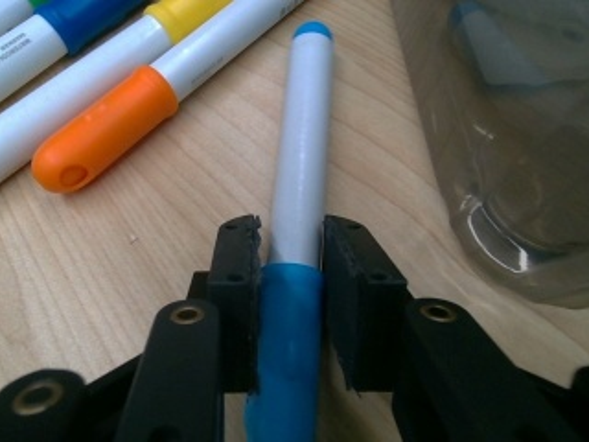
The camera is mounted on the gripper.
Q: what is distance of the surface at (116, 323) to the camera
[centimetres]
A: About 10.4 cm.
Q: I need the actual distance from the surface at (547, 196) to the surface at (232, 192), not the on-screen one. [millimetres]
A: Estimated: 98 mm.
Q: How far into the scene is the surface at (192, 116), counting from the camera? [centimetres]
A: Its depth is about 13.3 cm.
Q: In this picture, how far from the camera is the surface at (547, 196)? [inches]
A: Maybe 5.2 in.
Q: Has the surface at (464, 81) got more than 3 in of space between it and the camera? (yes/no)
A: Yes
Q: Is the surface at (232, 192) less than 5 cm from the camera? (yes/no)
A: No
